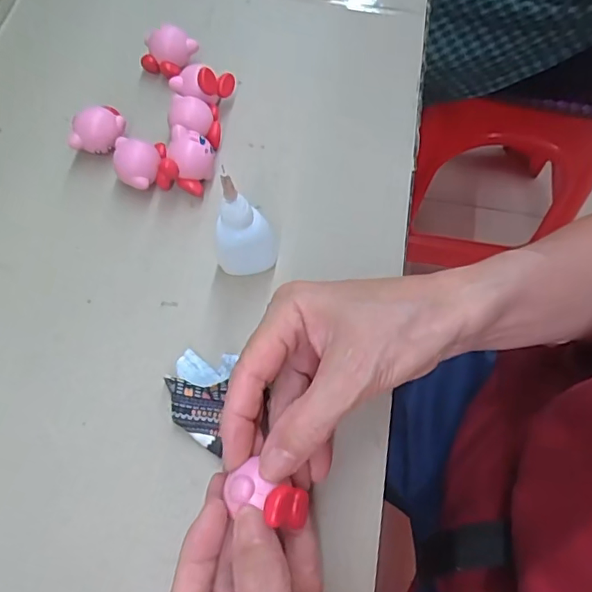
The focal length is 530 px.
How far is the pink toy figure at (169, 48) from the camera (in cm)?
38.5
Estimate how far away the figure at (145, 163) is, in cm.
34.2
